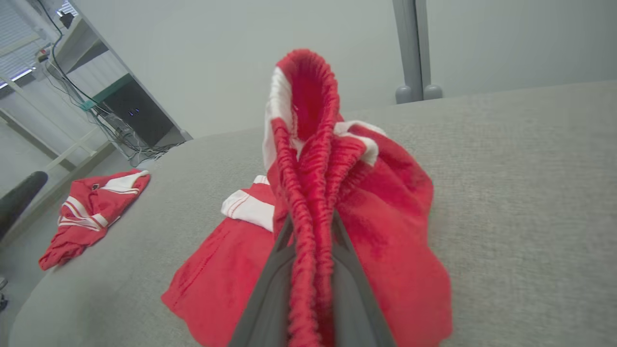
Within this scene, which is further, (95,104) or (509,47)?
(95,104)

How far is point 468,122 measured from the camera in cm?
23.3

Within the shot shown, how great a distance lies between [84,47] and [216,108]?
2.963ft

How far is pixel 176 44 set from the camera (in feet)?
2.454

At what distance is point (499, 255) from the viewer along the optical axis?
0.137 meters

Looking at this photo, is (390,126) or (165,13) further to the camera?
(165,13)

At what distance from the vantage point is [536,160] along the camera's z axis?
0.172 metres

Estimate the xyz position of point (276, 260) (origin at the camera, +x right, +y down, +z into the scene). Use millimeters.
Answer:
(-10, 22, 75)

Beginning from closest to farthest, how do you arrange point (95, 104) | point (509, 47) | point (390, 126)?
point (390, 126)
point (509, 47)
point (95, 104)

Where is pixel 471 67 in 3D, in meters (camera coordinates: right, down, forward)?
(0.342, -0.263, 0.482)

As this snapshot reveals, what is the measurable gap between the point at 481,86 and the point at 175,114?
3.651ft

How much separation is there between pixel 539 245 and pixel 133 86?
2.527 m

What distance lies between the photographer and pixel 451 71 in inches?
19.85

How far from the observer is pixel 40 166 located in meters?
2.203

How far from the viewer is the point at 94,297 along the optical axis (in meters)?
0.280

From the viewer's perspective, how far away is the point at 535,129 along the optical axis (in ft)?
0.640

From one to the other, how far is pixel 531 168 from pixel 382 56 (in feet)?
1.596

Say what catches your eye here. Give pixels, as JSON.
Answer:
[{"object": "ribbed waistband", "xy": [309, 193]}]
